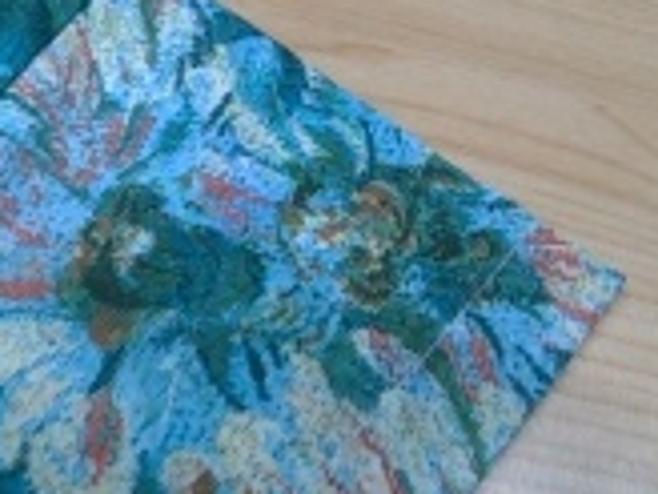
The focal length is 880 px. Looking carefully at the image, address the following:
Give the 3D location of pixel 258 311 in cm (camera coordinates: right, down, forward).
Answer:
(-1.2, 1.1, 14.8)

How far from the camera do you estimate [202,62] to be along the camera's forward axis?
17.3 centimetres

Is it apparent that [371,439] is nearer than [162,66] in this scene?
Yes

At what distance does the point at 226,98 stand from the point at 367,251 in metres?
0.041

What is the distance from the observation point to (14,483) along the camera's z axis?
120mm

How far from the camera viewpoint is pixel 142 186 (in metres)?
0.158

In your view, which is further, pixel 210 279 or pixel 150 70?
pixel 150 70

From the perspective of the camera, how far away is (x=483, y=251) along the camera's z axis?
0.521 feet

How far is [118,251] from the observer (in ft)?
0.491

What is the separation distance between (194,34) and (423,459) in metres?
0.095

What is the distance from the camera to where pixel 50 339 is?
137 millimetres

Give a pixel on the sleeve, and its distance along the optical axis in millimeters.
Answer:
[234, 335], 144 millimeters

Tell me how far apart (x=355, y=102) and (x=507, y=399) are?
6.4cm

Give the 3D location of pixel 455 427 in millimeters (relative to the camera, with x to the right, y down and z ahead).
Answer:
(19, 28, 139)

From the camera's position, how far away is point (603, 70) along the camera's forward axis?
0.195 metres

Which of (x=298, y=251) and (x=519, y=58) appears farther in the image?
(x=519, y=58)

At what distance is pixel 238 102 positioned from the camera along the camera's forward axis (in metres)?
0.170

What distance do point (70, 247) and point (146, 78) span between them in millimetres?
40
